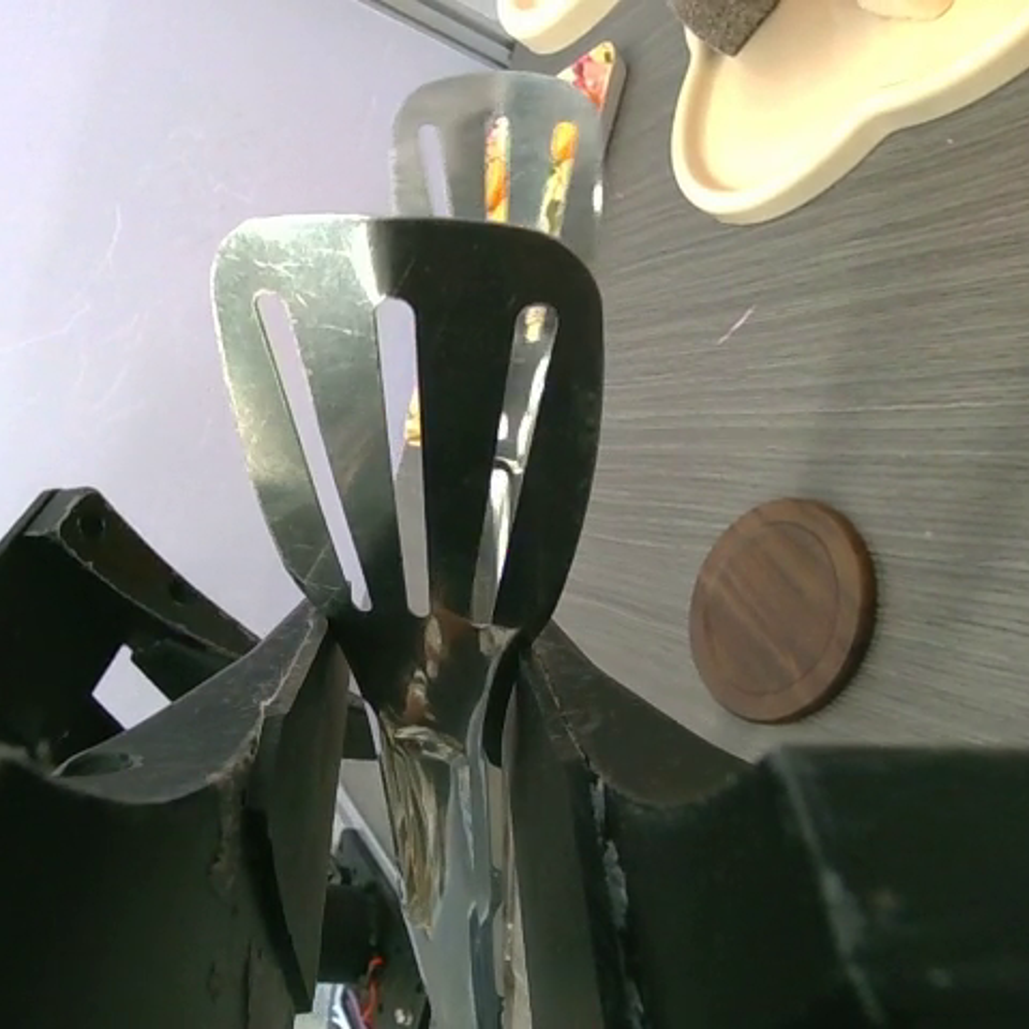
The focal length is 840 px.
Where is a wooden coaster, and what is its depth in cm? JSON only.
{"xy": [783, 609], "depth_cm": 32.3}
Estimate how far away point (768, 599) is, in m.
0.331
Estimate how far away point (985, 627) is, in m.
0.256
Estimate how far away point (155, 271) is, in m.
0.770
